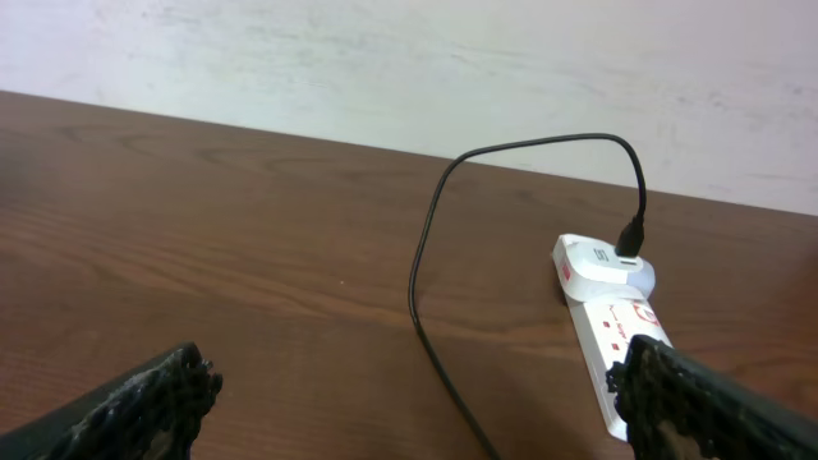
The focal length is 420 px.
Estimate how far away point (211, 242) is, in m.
0.392
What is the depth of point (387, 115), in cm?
59.7
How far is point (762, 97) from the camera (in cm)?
51.8
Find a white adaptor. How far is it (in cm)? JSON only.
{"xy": [606, 280], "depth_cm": 33.5}
